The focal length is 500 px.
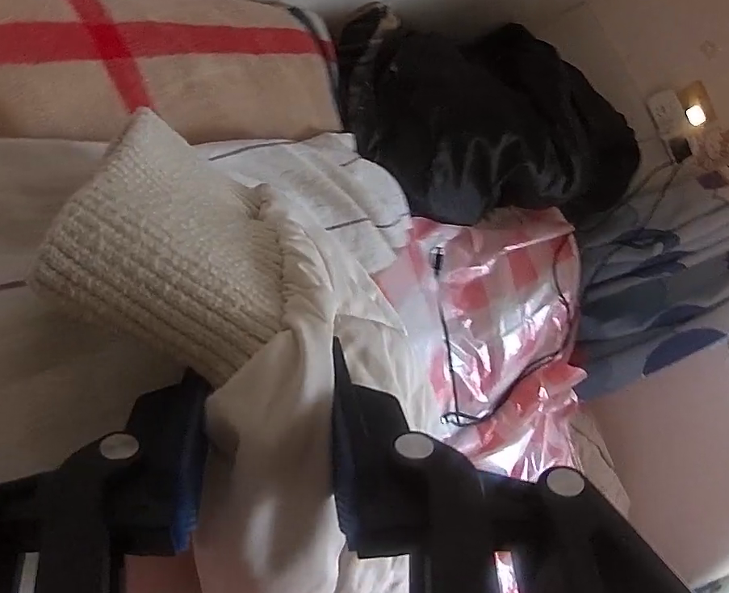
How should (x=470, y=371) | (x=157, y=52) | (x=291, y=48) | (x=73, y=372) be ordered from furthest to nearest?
(x=470, y=371) > (x=291, y=48) > (x=157, y=52) > (x=73, y=372)

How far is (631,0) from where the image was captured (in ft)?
2.70

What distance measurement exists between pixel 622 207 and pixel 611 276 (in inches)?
5.56

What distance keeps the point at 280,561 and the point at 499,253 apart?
56.8cm

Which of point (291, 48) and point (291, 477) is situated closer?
point (291, 477)

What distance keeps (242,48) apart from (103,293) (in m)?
0.25

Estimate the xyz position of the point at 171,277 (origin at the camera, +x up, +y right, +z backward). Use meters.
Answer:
(0.003, -0.037, -0.092)

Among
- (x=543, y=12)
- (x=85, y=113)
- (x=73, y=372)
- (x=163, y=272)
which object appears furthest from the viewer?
(x=543, y=12)

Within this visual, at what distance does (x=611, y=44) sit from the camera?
87.8 centimetres

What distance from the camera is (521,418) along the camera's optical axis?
27.14 inches

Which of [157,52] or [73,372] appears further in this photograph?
[157,52]

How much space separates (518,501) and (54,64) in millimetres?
218

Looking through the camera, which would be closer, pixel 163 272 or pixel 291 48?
pixel 163 272

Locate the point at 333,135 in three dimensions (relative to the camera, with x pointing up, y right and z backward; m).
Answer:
(0.111, -0.019, -0.331)

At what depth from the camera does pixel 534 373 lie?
73.0 cm

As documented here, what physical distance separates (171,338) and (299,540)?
51 millimetres

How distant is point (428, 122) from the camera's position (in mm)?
463

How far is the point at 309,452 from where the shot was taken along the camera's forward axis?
9.6 centimetres

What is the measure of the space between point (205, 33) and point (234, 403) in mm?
245

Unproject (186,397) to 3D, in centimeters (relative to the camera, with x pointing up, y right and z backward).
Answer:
(-2.0, -3.4, -9.0)

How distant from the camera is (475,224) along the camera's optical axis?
55.6 centimetres

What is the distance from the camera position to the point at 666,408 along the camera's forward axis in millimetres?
1023

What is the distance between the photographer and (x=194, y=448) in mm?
82
